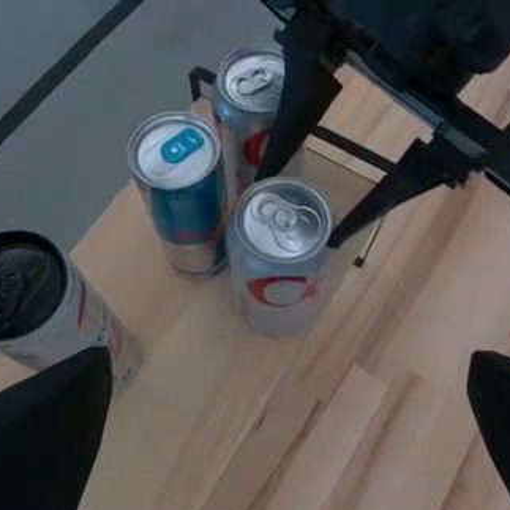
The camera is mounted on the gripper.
**Question:** Vertical direction only, in the image: which way is the silver-topped can at (251,70) from the paler can at (280,221), up or down?
**Answer:** Up

**Question:** Would the robot find the paler can at (280,221) too wide for its fingers, which open to 1 inch?
**Answer:** Yes

